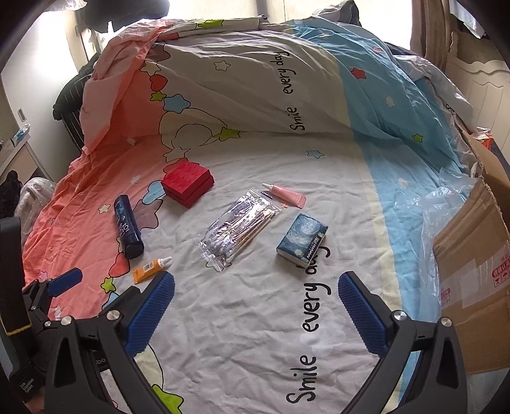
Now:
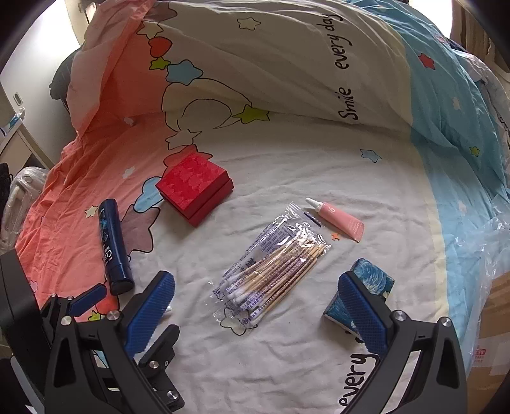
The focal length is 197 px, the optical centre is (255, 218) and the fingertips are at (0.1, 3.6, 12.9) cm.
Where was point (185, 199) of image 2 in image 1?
[182, 187]
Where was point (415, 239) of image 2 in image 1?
[351, 204]
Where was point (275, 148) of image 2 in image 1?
[243, 155]
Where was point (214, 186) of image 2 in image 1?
[201, 179]
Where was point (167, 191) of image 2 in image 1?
[169, 184]
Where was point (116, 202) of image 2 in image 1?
[128, 197]
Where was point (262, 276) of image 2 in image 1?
[233, 231]
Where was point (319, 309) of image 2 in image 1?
[274, 250]
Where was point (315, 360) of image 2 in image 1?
[275, 287]
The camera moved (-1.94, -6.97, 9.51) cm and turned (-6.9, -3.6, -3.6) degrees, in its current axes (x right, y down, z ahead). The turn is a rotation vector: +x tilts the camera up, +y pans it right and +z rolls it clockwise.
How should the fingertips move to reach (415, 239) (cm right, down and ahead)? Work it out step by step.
In image 1: (351, 204)
Lens distortion: too large to triangulate
Depth by eye ≈ 17.4 cm
Right of the camera ≈ 19.0 cm
Down from the camera ≈ 2.4 cm
Offset = (right, down, depth) - fingertips = (19.0, 2.4, 17.4) - (0.1, 3.6, 12.9) = (18.9, -1.2, 4.5) cm
If I closed now, would that point be between the fingertips? no
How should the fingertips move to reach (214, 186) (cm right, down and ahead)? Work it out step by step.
In image 1: (201, 179)
Lens distortion: small
Corrected for the turn = (201, 179) rotated by (6.9, 3.6, 3.6) degrees = (216, 151)
Shift in y = 151 - 186 = -35 px
Pixels from centre = 151 - 218 = -67 px
Depth = (focal length · move down - pixels from centre · move ahead) / shift = (197 · (-6.97) - (-67) · 9.51) / (-35) = (-1373.09 - (-637.17)) / (-35) = -735.92 / (-35) = 21.0 cm
Right of the camera ≈ -4.5 cm
Down from the camera ≈ -3.5 cm
Offset = (right, down, depth) - fingertips = (-4.5, -3.5, 21.0) - (0.1, 3.6, 12.9) = (-4.6, -7.1, 8.1) cm
If I closed now, would that point be between the fingertips? no
